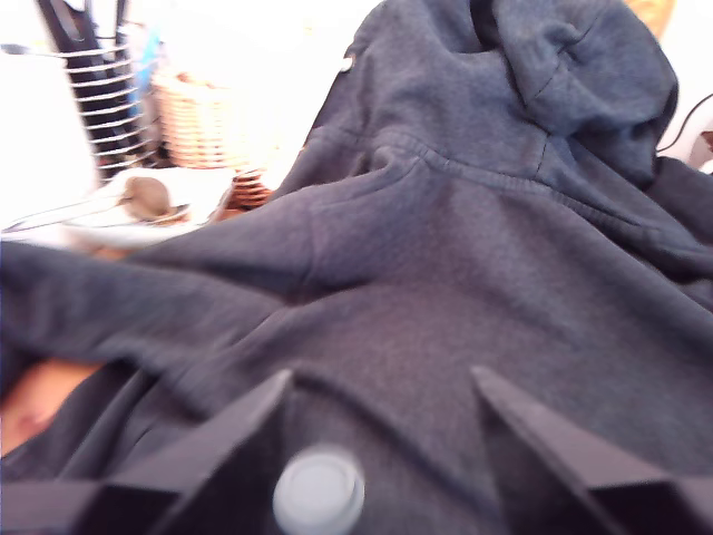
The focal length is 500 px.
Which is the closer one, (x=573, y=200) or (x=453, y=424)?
(x=453, y=424)

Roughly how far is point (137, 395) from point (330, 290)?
0.434 ft

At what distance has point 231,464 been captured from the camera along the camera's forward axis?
3.65 inches

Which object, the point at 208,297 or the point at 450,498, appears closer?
the point at 450,498

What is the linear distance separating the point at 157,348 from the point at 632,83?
0.378m

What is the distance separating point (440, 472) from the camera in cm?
23.9

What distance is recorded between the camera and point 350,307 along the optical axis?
1.081ft

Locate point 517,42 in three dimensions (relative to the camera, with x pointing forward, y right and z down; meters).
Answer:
(0.359, 0.111, -0.158)

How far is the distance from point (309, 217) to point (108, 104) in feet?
0.786

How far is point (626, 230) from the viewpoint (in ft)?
1.214

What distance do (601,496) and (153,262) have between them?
12.32 inches

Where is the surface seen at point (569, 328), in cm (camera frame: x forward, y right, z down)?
(32.2, 13.3, 4.0)

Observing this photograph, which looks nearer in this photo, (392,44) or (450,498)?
(450,498)

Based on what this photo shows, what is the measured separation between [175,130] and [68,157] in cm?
8.7

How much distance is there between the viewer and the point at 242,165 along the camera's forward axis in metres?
0.442

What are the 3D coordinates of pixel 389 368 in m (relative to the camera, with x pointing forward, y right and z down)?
(0.292, 0.017, 0.060)

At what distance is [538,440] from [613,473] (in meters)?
0.014

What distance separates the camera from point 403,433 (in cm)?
25.6

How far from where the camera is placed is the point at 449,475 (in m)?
0.237

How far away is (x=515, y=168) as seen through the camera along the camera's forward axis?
374 mm

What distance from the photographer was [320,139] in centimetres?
37.9
